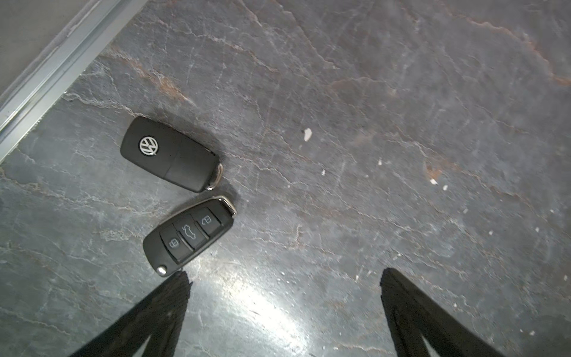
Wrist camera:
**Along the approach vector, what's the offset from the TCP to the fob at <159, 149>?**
About 0.071 m, forward only.

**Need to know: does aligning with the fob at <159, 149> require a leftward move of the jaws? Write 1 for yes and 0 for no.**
1

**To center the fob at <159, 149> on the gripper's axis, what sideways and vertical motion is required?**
You'd move 0.090 m to the left and 0.036 m up.

